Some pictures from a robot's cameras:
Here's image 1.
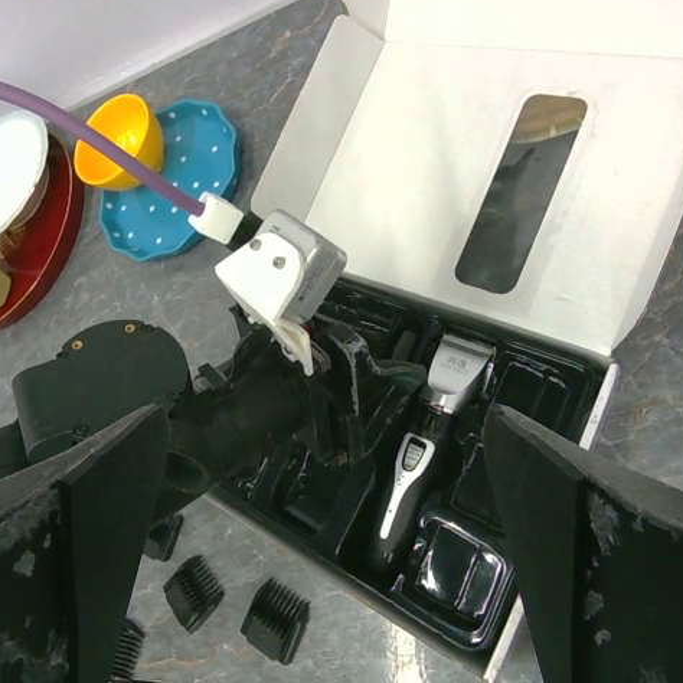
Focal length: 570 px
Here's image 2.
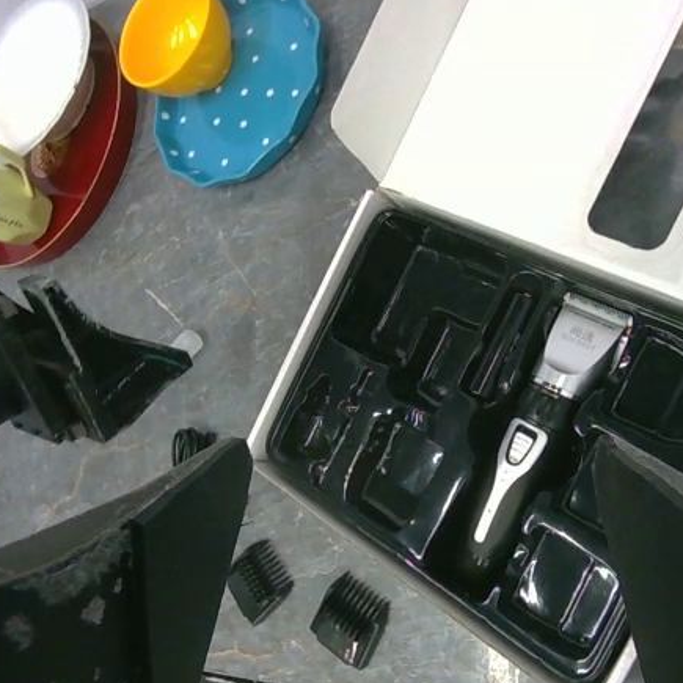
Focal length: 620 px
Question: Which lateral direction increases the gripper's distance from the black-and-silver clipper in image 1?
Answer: left

